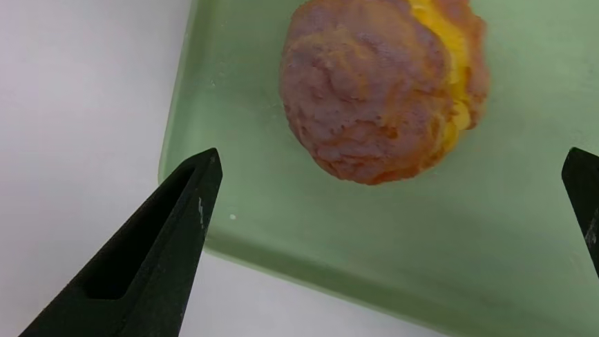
From the viewpoint of this photo, the golden-brown bun @ (383, 76) is 13 cm away.
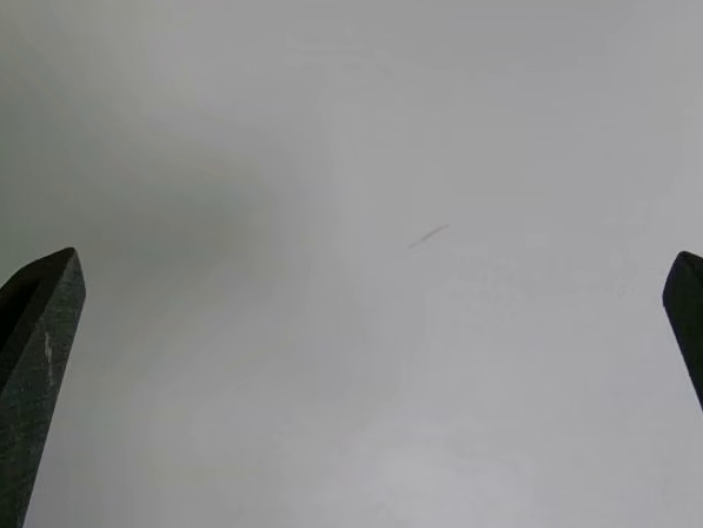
From the viewpoint of this photo, the table @ (370, 118) is 35 cm away.
